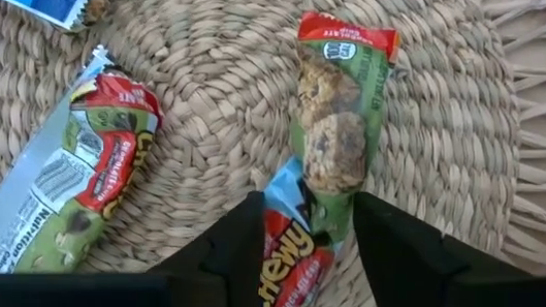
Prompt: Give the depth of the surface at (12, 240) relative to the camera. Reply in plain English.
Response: The surface at (12, 240) sits about 0.116 meters away.

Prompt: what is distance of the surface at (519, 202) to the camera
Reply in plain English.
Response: Estimated at 0.129 meters.

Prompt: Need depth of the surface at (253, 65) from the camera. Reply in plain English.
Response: Close to 0.137 meters.

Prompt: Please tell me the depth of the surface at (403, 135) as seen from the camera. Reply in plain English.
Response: Maybe 0.133 meters.

